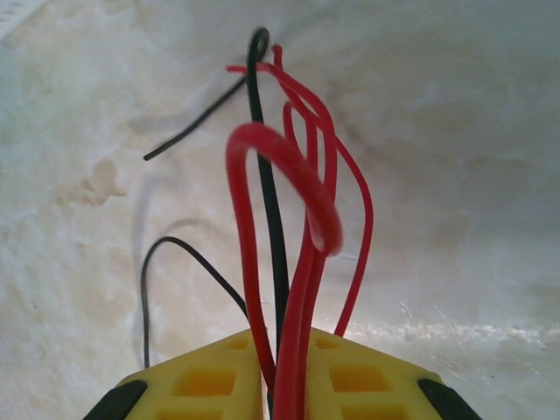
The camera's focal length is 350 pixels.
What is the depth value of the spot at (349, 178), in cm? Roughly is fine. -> 15 cm
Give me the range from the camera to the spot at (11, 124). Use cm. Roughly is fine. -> 26 cm
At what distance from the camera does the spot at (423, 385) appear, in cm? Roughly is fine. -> 6 cm
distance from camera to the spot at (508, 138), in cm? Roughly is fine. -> 12 cm
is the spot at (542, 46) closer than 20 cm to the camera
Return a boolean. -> True
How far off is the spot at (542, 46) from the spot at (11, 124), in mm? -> 327 mm
